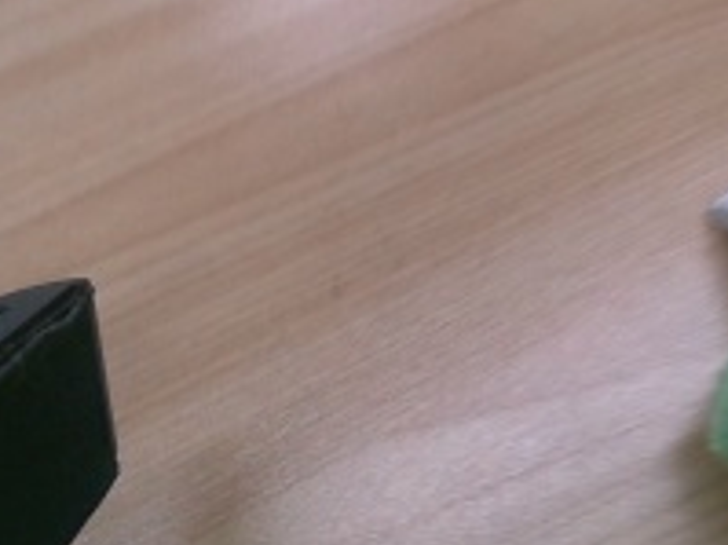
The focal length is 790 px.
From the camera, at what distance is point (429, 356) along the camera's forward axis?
4.75 inches

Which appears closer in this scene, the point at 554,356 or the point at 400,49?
the point at 554,356

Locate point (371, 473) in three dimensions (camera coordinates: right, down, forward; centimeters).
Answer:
(0.1, 2.9, 11.3)

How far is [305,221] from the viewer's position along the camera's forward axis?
136mm

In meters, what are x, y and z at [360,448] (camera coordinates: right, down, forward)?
(0.000, 0.026, 0.115)

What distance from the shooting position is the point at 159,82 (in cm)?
15.5

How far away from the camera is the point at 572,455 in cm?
11.0

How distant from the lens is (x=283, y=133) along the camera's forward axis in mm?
145

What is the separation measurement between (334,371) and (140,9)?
3.49 inches

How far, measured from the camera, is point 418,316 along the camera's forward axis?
0.124 metres

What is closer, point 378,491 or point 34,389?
point 34,389

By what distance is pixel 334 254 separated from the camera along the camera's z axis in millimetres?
132

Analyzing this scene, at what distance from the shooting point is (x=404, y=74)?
0.148 meters

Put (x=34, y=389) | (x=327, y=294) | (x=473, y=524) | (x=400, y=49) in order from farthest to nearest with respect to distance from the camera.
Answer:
1. (x=400, y=49)
2. (x=327, y=294)
3. (x=473, y=524)
4. (x=34, y=389)

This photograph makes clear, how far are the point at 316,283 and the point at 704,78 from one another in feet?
0.259

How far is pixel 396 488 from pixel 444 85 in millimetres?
74

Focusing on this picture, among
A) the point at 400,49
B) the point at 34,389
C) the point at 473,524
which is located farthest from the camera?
the point at 400,49

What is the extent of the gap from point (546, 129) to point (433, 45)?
29 mm

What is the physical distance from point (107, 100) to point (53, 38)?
21 millimetres

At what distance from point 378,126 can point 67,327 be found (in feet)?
0.253

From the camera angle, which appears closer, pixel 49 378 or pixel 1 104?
pixel 49 378

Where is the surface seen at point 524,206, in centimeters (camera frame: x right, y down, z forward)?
(2.7, -1.1, 13.1)

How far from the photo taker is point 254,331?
127 millimetres
